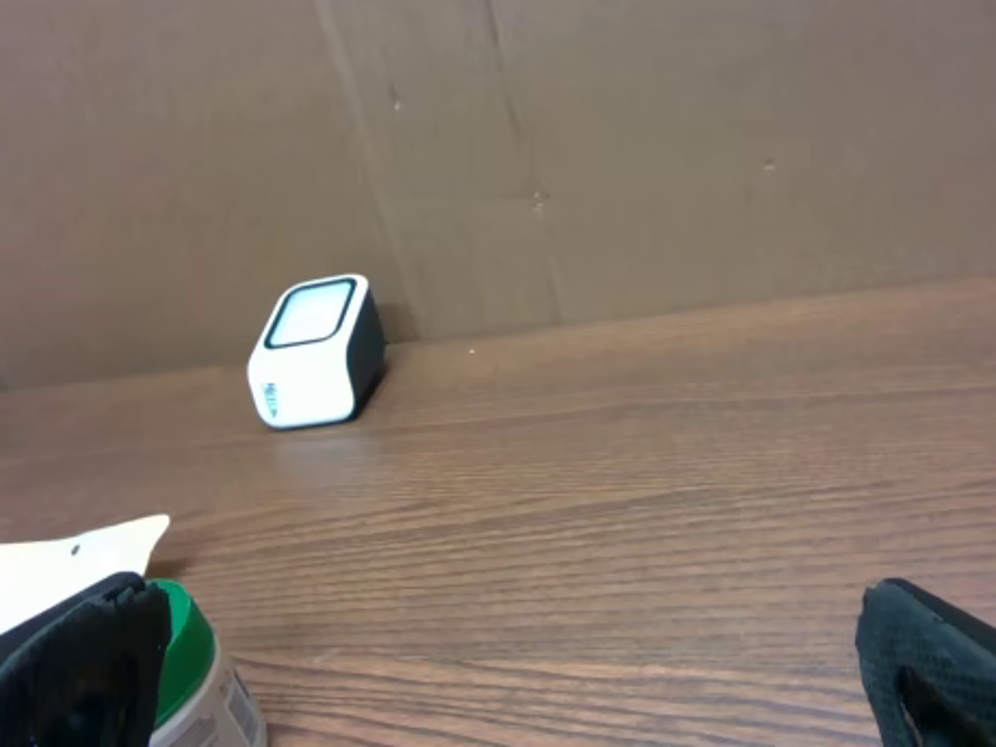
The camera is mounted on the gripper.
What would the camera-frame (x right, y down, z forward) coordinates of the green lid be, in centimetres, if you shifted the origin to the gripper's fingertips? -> -12.7, 8.0, 16.8
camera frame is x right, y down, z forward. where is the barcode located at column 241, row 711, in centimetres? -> -11.8, 14.8, 28.9
